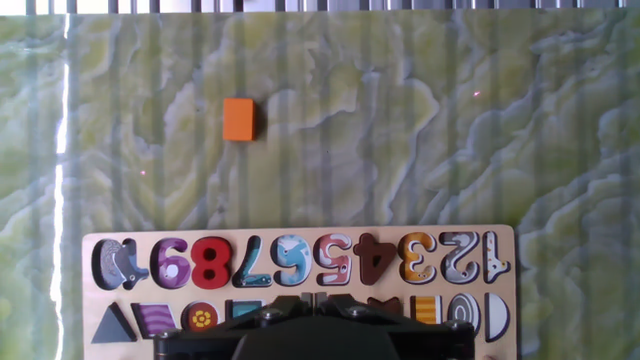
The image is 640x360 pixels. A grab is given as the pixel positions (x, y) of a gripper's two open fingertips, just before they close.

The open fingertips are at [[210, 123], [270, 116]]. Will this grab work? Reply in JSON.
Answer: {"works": true}

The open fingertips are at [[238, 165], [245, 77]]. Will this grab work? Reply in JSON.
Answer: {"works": true}

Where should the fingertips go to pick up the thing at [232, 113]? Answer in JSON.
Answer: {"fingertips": [[214, 121], [267, 121]]}

